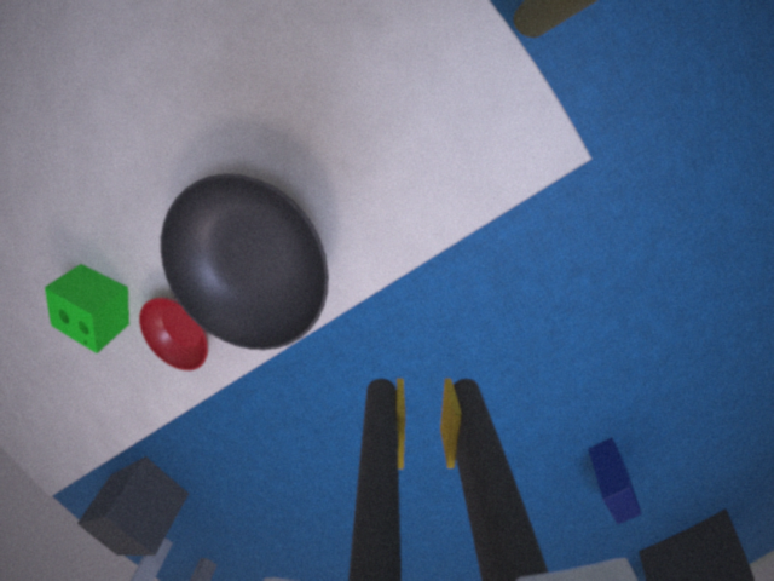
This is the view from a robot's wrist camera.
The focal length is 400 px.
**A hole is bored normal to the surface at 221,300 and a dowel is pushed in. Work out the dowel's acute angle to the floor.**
roughly 52 deg

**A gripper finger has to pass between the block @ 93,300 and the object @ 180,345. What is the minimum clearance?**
roughly 4 cm

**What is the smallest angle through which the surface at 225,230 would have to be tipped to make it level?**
roughly 2 deg

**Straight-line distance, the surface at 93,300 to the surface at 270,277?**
roughly 22 cm

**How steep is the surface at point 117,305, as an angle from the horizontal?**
roughly 90 deg

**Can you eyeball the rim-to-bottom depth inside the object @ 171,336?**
roughly 2 cm

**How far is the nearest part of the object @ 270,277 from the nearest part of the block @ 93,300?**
roughly 11 cm

